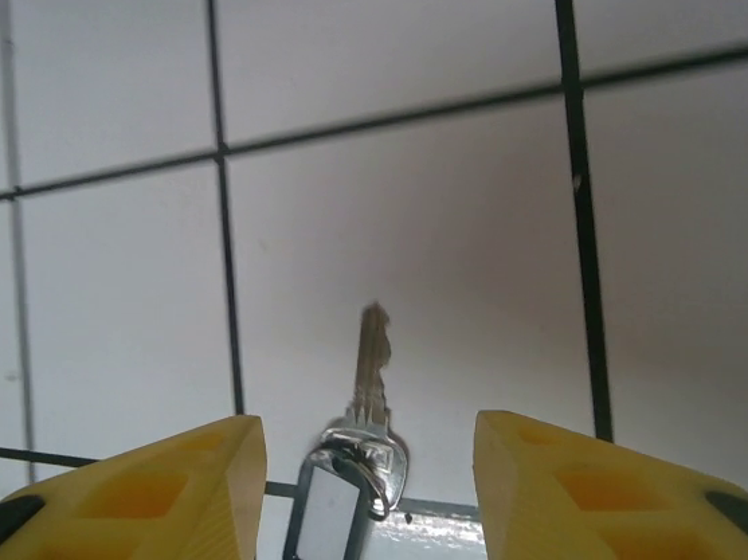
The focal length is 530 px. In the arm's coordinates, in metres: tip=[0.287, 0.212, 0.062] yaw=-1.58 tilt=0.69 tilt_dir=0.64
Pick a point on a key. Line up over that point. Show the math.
Key: pixel (368, 374)
Spot straight below the gripper: (445, 391)
Error right in the picture ≈ -0.021 m
Error up in the picture ≈ 0.003 m
Picture right, in the arm's axes = (cos(yaw), sin(yaw)) = (cos(-1.58), sin(-1.58)) = (-0.009, -1.000)
Picture up, in the arm's axes = (-sin(yaw), cos(yaw)) = (1.000, -0.009)
Move = error right · picture right + error up · picture up = -0.021 · (-0.009, -1.000) + 0.003 · (1.000, -0.009) = (0.003, 0.021) m
Goal = tip + move = (0.287, 0.212) + (0.003, 0.021) = (0.290, 0.233) m
Distance to move = √(0.003² + 0.021²) = 0.021 m
Already lined up (within 0.02 m)? 0.021 ≥ 0.02, so no
